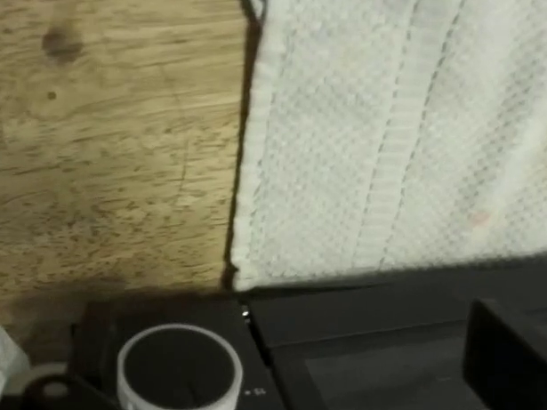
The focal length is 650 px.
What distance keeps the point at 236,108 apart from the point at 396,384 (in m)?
0.122

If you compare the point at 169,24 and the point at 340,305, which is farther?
the point at 340,305

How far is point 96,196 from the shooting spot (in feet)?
0.824

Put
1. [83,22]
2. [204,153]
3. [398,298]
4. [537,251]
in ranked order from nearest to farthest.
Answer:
[83,22] → [204,153] → [398,298] → [537,251]

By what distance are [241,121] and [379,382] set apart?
0.113 metres

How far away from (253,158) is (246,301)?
0.059 meters

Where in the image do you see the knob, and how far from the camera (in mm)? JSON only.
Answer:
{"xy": [180, 373], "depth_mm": 211}

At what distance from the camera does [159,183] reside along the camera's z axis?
0.258 m

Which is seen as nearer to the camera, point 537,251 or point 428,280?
point 428,280

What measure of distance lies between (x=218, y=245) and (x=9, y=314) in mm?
94

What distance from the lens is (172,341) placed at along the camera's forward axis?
8.71 inches

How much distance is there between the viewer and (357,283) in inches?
12.42

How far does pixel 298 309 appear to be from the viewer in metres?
0.273

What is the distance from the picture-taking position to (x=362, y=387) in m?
0.248

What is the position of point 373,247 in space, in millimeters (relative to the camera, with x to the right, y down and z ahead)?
(44, 20, 309)

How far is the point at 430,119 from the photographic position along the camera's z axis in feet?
0.938

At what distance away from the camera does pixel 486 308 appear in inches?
6.26

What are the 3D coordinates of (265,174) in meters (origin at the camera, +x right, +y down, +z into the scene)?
(-0.004, -0.012, 0.270)
